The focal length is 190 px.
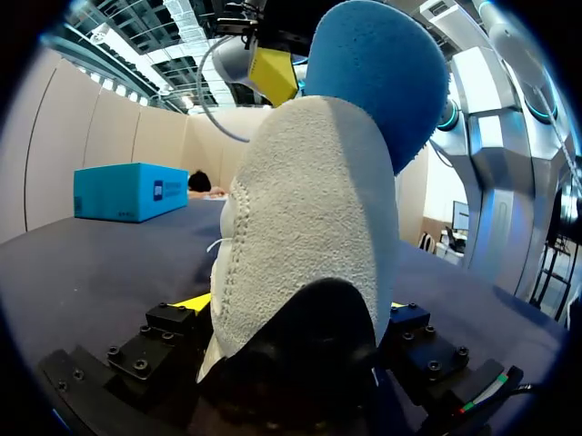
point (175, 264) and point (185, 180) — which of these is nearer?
point (175, 264)

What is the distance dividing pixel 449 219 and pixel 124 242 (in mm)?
3108

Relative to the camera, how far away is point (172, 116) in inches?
80.65

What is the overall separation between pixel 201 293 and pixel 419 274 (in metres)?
0.277

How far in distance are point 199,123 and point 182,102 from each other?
2.920 meters

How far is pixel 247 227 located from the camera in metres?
0.054

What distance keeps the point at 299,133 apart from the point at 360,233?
3.5 cm

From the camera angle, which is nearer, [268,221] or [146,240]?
[268,221]

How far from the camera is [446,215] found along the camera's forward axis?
6.872 feet

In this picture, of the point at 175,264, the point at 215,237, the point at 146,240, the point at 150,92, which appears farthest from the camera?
the point at 150,92

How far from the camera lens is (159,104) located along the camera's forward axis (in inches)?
138.67

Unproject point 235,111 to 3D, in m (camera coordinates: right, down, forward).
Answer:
(-0.722, -1.512, 2.222)

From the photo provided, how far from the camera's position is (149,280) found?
15.1 cm

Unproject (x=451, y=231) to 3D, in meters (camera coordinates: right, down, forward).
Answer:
(1.938, 0.101, 1.692)

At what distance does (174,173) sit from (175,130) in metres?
2.373

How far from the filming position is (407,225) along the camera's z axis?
2.466m

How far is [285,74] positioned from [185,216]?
1.643ft

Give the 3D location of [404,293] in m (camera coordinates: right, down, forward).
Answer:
(0.127, 0.079, 0.175)

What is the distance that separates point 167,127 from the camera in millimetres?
2045

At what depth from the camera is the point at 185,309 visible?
0.070 metres

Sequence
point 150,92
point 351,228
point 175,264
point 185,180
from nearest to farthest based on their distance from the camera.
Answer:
point 351,228, point 175,264, point 185,180, point 150,92

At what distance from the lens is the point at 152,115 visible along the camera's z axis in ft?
5.761

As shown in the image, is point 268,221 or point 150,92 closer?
point 268,221
